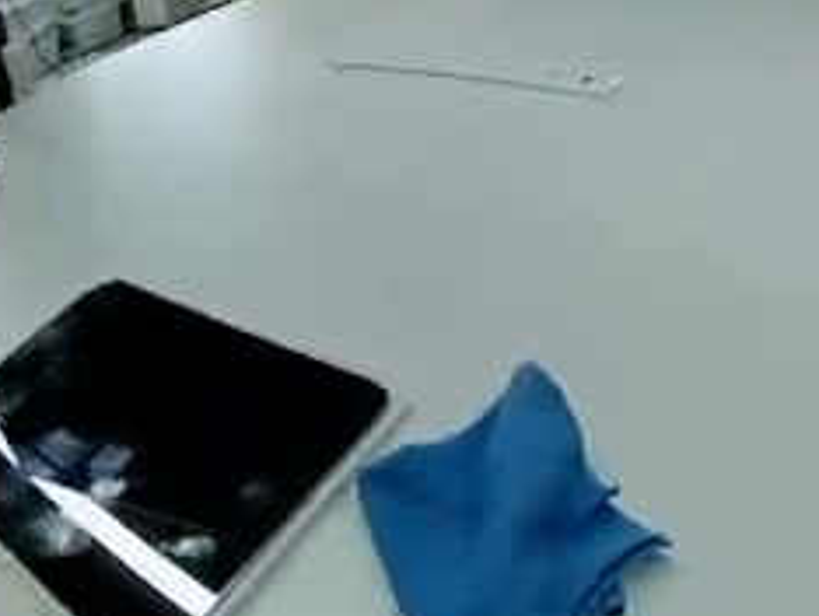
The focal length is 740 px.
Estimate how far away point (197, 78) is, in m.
0.743
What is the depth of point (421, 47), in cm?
74.7
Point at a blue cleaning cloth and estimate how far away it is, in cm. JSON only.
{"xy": [505, 544], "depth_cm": 23.6}
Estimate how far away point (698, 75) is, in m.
0.629
